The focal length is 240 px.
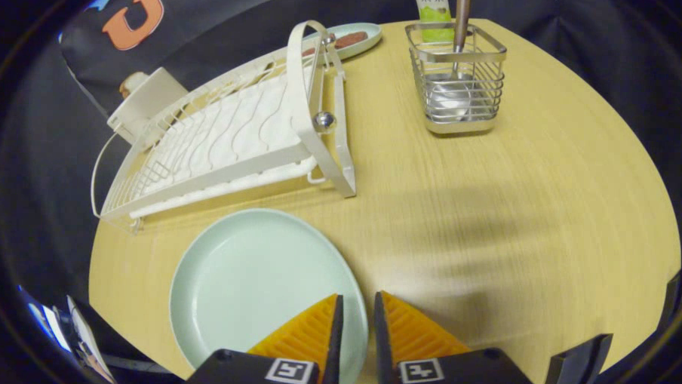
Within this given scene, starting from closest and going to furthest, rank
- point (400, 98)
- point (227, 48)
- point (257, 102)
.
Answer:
point (400, 98) → point (257, 102) → point (227, 48)

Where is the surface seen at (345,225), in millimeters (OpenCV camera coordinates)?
(4, 29, 184)

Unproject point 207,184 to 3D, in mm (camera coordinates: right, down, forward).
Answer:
(-121, -9, 194)

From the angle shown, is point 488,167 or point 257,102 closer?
point 488,167

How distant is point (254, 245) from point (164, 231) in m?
0.190

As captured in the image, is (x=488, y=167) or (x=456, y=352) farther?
(x=488, y=167)

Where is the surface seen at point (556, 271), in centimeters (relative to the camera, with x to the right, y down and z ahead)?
(14.7, 6.2, 10.7)

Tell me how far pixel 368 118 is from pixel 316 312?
219 mm

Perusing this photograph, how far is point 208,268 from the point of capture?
201 millimetres

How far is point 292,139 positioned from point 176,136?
336 millimetres

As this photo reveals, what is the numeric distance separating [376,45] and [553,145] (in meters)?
0.386

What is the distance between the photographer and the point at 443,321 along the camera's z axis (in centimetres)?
12.1

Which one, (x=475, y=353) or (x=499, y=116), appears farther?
(x=499, y=116)

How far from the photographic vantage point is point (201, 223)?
25.0 cm

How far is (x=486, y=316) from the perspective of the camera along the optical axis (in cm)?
11.2

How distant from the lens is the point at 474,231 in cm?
14.9

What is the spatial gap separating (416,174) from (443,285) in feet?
0.336

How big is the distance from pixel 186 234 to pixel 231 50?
0.655 metres

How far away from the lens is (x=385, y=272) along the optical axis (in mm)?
153

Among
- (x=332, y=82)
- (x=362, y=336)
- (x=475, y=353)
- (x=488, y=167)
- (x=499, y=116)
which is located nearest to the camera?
(x=475, y=353)

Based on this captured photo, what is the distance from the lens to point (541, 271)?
0.113 metres

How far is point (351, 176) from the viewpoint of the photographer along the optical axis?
0.200 meters

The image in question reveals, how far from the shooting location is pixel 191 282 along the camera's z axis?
0.194 m
